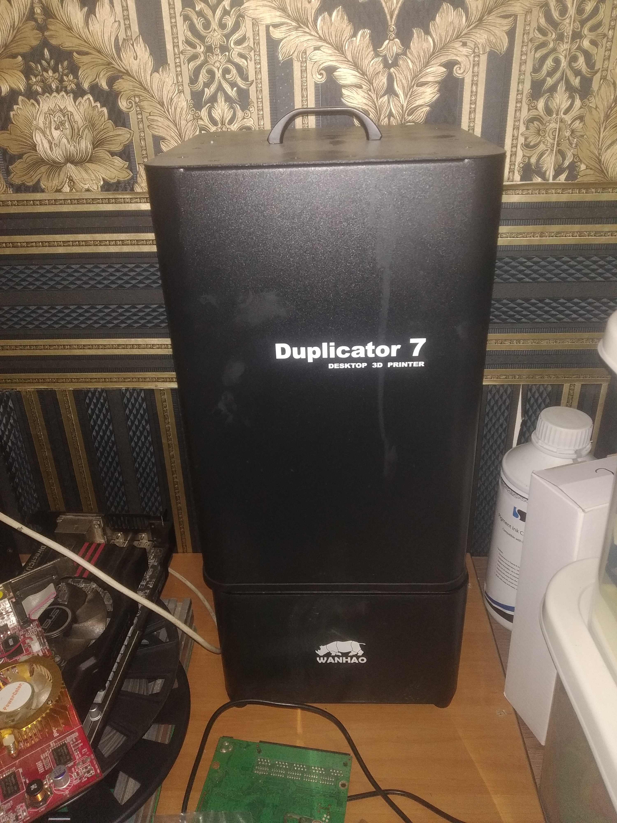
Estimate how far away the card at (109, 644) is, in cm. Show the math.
Edges: (114, 514), (92, 745)
Real span ≈ 16.9 cm
Span in the image = √((114 − 92)² + (745 − 514)²) = 232 px
Focal length ≈ 620 px
Depth = focal length × real span ÷ span in the image = 620 × 16.9 ÷ 232 = 45.2 cm
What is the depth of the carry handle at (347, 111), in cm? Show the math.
Edges: (267, 138), (381, 134)
Real span ≈ 7.4 cm
Span in the image = √((381 − 267)² + (138 − 134)²) = 114 px
Depth = focal length × real span ÷ span in the image = 620 × 7.4 ÷ 114 = 40.2 cm
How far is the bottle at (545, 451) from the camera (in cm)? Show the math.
Edges: (582, 412), (487, 610)
Real span ≈ 20.4 cm
Span in the image = √((582 − 487)² + (610 − 412)²) = 220 px
Depth = focal length × real span ÷ span in the image = 620 × 20.4 ÷ 220 = 57.5 cm
